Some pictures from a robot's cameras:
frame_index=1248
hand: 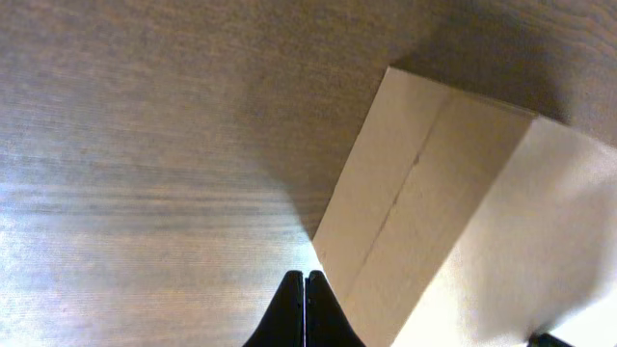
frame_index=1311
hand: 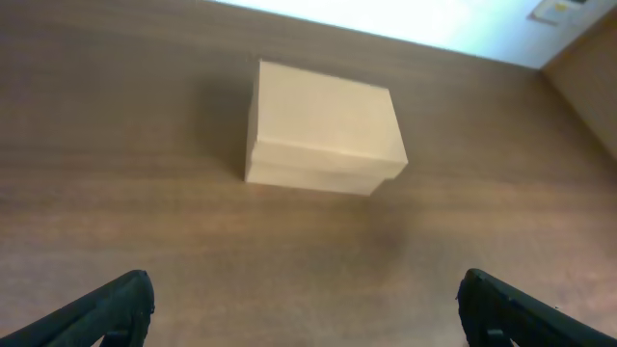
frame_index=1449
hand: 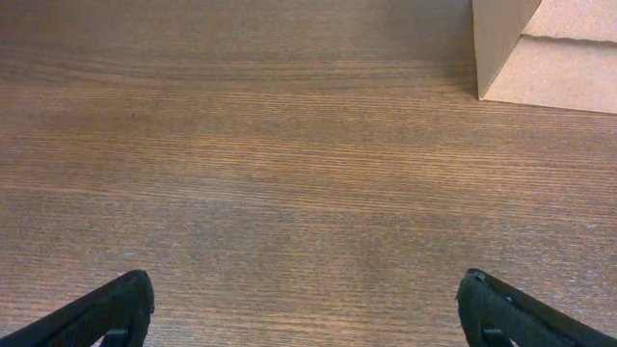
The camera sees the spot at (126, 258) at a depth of 19 cm.
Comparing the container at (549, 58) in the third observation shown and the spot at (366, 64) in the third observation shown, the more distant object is the spot at (366, 64) in the third observation shown.
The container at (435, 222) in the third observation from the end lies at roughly 13 cm from the camera.
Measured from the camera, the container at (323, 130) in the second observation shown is 38 cm away.
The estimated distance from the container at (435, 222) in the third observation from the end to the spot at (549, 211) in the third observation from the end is 5 cm.
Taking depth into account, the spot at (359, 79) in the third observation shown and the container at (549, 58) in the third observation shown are 12 cm apart.
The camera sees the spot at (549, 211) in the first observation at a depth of 13 cm.
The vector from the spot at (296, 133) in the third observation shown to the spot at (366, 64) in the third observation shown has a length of 9 cm.
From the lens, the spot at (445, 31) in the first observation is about 19 cm away.
